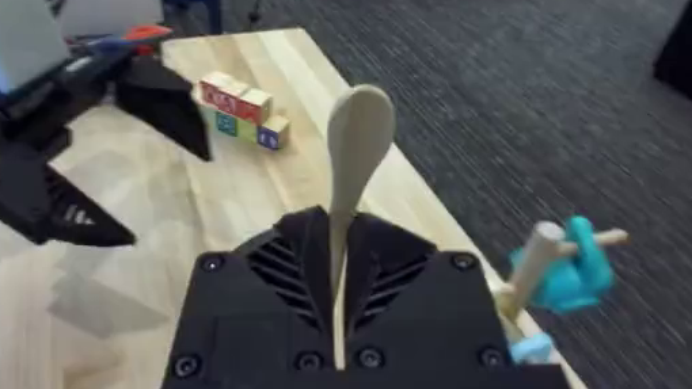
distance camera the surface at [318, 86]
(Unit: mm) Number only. 747
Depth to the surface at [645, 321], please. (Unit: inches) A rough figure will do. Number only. 63
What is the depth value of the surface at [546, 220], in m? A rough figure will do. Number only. 1.87
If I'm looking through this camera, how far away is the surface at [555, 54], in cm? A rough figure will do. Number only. 290
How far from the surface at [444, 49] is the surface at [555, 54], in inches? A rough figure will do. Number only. 27
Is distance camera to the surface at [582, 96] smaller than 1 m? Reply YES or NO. NO
